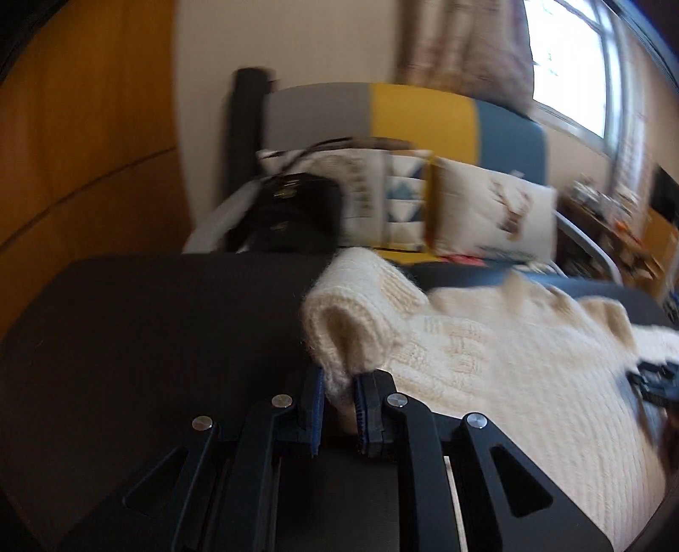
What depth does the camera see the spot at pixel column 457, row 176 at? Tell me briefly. About 0.700m from the camera.
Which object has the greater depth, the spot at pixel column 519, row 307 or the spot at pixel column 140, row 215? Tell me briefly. The spot at pixel column 140, row 215 sits farther back.
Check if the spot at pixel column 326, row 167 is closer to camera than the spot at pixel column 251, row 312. No.
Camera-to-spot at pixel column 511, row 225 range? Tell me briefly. Approximately 0.685m.
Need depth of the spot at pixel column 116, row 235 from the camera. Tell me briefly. It's 0.710m away.
